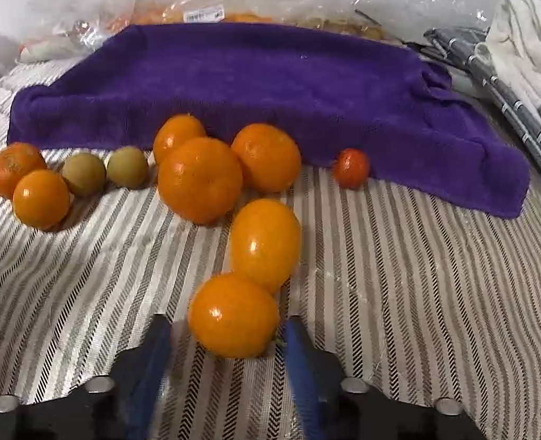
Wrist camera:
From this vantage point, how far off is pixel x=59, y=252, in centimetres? Looks like 14.3 centimetres.
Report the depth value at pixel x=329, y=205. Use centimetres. The depth is 18.1 centimetres.
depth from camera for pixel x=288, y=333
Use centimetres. The depth is 10.8 centimetres.
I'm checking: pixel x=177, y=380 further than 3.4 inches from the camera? yes
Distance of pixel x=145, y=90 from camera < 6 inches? no
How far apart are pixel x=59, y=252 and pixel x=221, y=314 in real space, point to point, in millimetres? 102 millimetres
